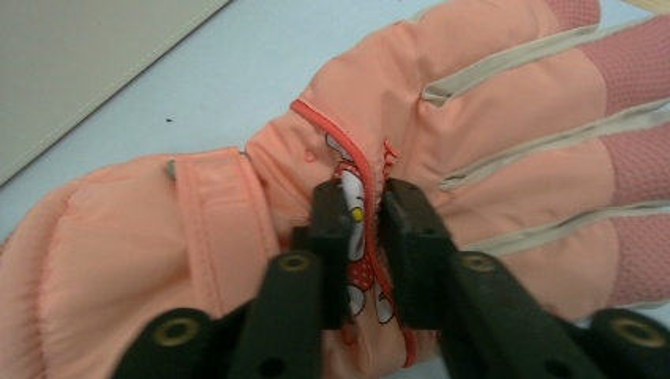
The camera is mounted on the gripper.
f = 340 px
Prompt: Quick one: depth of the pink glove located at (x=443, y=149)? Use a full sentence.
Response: The estimated depth of the pink glove located at (x=443, y=149) from the camera is 5in.

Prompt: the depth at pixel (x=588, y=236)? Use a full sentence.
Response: The distance between the lens and pixel (x=588, y=236) is 4in.

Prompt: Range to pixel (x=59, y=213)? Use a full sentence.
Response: Looking through the camera, pixel (x=59, y=213) is about 4in away.

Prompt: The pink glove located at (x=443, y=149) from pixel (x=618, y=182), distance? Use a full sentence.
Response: Going straight from the pink glove located at (x=443, y=149) to pixel (x=618, y=182) covers 2in.

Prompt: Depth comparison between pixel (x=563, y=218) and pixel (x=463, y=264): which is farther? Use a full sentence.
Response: Between pixel (x=563, y=218) and pixel (x=463, y=264), the one lying at greater depth is pixel (x=563, y=218).

